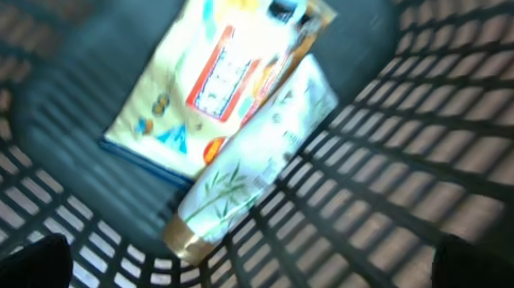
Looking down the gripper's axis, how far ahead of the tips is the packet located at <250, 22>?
0.242m
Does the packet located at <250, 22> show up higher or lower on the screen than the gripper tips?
higher
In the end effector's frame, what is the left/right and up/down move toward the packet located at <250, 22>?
right by 0.004m; up by 0.025m
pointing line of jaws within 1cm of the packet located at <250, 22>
no
